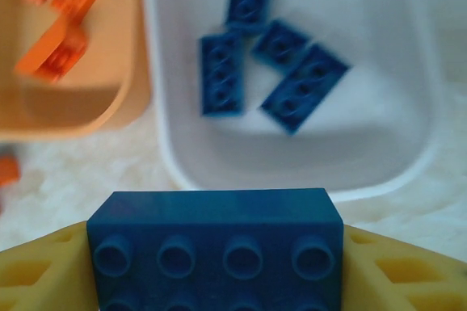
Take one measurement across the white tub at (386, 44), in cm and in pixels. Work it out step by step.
Physical size: about 16.7 cm
Edges: (152, 62), (436, 62)
Size in the image = 436 - 152 = 284 px
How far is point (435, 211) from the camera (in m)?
0.22
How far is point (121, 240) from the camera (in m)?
0.08
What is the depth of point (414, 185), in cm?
22.5
